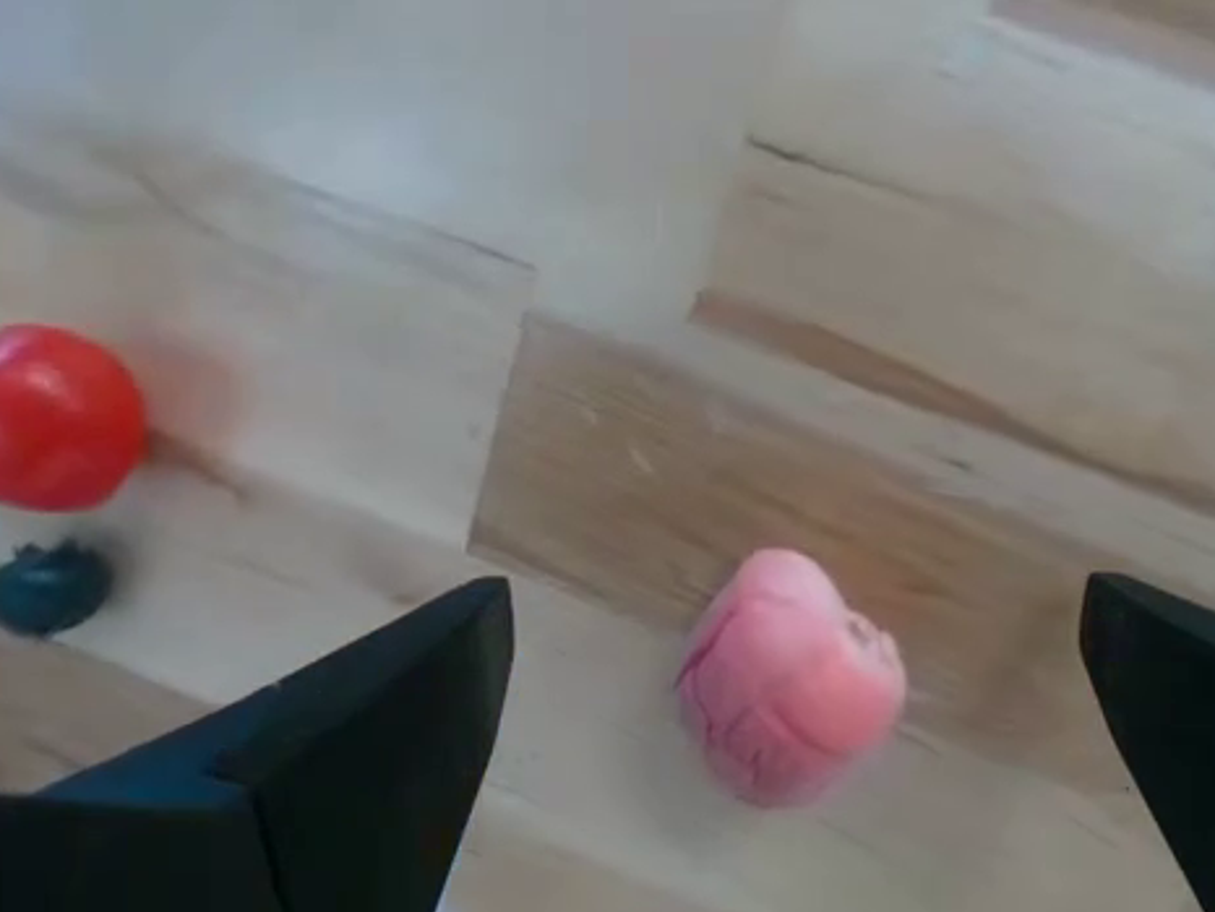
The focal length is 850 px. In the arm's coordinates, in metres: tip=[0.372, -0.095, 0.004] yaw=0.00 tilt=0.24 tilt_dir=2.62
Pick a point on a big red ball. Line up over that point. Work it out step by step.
Big red ball: pixel (29, 426)
Going straight down, the gripper lands at: (800, 610)
Gap right in the image ≈ -0.101 m
Gap up in the image ≈ 0.023 m
Image right, in the arm's axes = (cos(yaw), sin(yaw)) = (cos(0.00), sin(0.00)) = (1.000, 0.000)
Image up, in the arm's axes = (-sin(yaw), cos(yaw)) = (0.000, 1.000)
Move = gap right × image right + gap up × image up = -0.101 × (1.000, 0.000) + 0.023 × (0.000, 1.000) = (-0.101, 0.023) m
Goal = tip + move = (0.372, -0.095) + (-0.101, 0.023) = (0.271, -0.072) m
Length of the move = √((-0.101)² + 0.023²) = 0.104 m
Lined up to begin with (within 0.02 m)? 0.104 ≥ 0.02, so no
